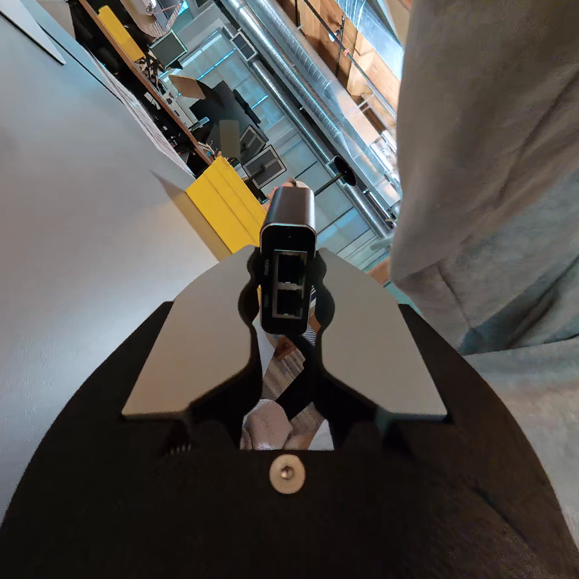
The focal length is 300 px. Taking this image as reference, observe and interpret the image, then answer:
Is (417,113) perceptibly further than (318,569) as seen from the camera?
Yes

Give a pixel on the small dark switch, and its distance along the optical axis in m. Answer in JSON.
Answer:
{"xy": [288, 261], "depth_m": 0.123}

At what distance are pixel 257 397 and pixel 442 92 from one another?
119 mm

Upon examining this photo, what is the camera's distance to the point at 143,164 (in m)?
0.43

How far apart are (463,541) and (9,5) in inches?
23.72

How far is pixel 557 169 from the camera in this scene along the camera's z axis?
0.387 ft

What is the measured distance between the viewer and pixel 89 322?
143 mm

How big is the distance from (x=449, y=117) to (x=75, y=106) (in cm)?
40.5

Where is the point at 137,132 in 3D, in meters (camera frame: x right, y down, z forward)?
(-0.284, -0.298, 0.548)

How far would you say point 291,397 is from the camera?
52.3 cm

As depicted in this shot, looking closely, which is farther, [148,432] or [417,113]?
[417,113]

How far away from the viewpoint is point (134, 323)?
0.565 feet

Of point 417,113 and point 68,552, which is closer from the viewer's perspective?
point 68,552

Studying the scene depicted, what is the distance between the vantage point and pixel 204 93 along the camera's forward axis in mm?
2529

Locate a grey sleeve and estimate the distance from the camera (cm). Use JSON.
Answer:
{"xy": [514, 145], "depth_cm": 10.5}

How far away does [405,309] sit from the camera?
0.09m

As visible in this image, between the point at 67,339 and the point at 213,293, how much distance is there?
0.08 meters

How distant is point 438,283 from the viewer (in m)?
0.18

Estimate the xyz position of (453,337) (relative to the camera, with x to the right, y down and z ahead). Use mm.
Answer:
(127, 36, 231)
